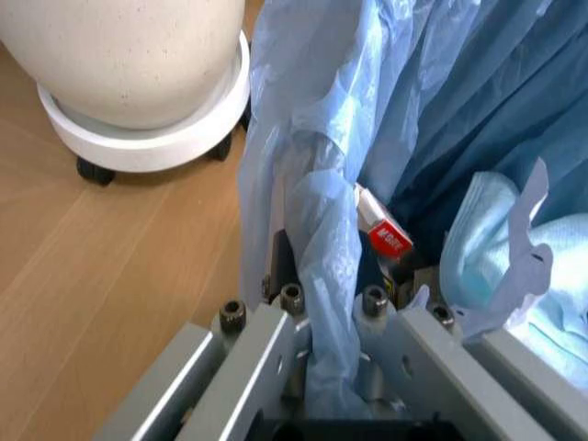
Find the depth of point (105,34). [millimetres] Just the number.
Answer: 362
Compare point (185,262) with point (107,113): which one is closer to the camera?
Answer: point (107,113)
Give the depth of point (45,148) relative to the camera. [millimetres] Just the number.
Answer: 596
Point (111,336) — depth in millimetres? Just the number.
Answer: 460
Determine whether point (176,178) is positioned at a distance of less than 300 millimetres from the camera. Return a boolean.
Answer: False
Would you say point (197,209) sits under 900 millimetres away from the camera? Return a boolean.
Answer: True
How far does point (176,178) sit from point (185,262) in millimetres? Just the number.
Answer: 146
